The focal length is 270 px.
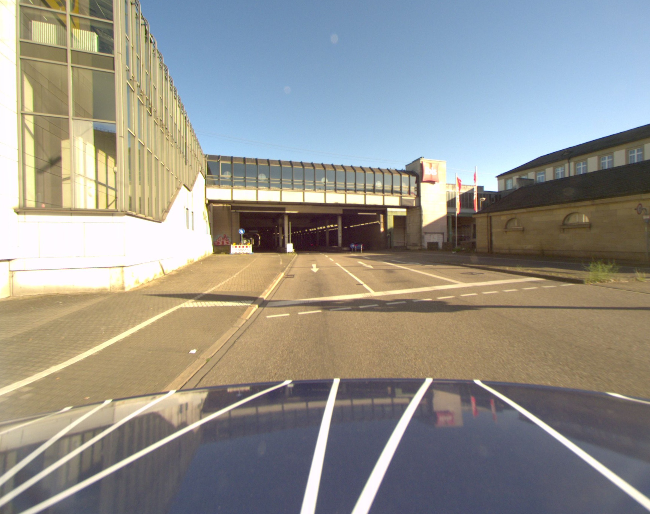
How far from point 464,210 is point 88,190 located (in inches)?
1832

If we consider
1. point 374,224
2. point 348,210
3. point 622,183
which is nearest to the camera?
point 622,183

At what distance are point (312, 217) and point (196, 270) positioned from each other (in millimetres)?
38321

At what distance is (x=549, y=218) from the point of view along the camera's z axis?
18315 millimetres

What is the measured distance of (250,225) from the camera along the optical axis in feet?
179

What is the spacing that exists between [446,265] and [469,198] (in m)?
35.4

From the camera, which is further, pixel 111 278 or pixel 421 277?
pixel 421 277

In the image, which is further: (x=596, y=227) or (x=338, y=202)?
(x=338, y=202)

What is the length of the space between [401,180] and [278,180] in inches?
583

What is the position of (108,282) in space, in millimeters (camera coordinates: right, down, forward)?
(-6258, 708, 8328)

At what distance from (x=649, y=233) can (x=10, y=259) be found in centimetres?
2613

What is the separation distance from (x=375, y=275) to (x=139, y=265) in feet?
29.7

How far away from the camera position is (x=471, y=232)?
49.3 metres

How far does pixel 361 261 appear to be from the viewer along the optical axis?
2064 centimetres

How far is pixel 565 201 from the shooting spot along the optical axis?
56.4ft

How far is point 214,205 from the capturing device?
33586mm

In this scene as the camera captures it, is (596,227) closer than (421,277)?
No

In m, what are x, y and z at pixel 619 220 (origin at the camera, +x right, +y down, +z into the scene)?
(16.90, -2.07, 14.71)

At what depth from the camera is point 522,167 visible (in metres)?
46.5

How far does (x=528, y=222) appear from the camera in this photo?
19.8 m

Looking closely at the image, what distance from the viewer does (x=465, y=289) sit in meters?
8.28

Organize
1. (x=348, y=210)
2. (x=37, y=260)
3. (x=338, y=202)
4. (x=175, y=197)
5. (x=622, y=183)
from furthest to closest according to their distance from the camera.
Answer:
1. (x=348, y=210)
2. (x=338, y=202)
3. (x=622, y=183)
4. (x=175, y=197)
5. (x=37, y=260)

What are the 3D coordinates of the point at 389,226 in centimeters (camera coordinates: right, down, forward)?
(986, -462, 4031)
